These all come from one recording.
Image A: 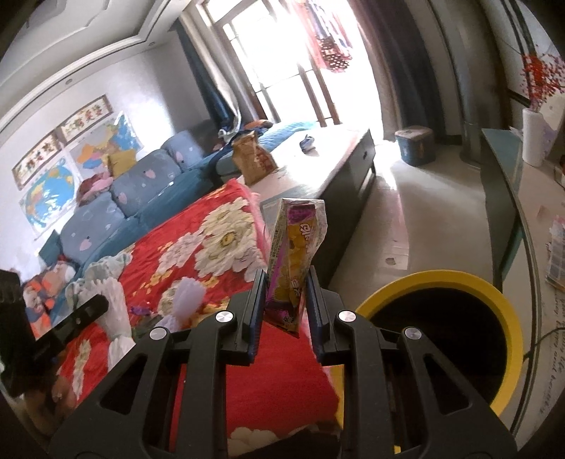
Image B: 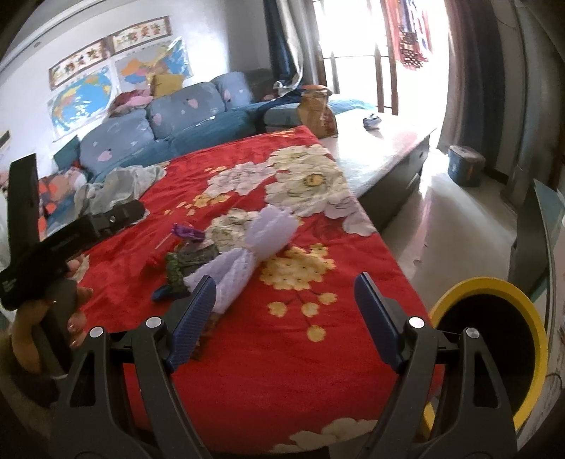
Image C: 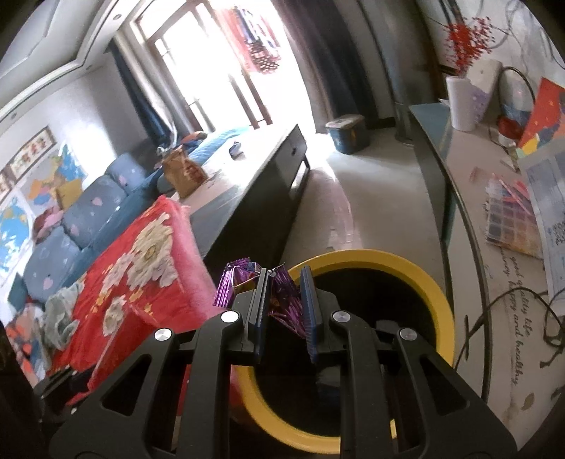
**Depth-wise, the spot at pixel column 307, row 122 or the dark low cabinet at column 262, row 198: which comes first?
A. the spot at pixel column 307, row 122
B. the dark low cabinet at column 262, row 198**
B

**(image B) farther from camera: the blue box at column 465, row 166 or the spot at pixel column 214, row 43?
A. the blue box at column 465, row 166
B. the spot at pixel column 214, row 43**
B

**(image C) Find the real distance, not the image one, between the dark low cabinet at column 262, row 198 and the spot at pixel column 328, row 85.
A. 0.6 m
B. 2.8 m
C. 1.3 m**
C

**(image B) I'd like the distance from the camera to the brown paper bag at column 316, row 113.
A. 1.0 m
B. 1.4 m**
A

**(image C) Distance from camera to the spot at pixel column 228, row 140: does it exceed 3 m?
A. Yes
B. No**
B

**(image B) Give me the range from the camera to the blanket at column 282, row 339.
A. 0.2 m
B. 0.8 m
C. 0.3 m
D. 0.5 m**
A

